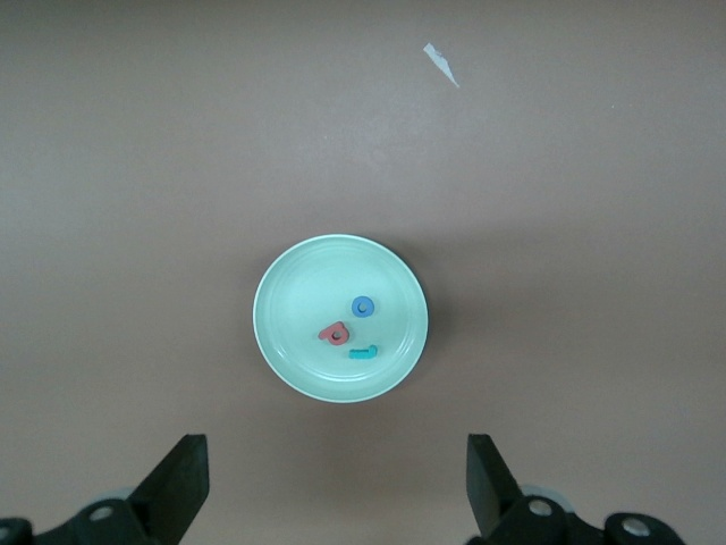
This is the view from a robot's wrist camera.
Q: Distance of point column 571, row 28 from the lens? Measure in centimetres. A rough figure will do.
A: approximately 44 cm
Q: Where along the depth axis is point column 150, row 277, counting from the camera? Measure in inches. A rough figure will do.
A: approximately 21 in
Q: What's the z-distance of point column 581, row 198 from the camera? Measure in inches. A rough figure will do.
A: approximately 19 in
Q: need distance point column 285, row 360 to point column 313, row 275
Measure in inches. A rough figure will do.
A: approximately 4 in
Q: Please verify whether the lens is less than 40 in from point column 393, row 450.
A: yep
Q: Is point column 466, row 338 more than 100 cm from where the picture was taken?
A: nope
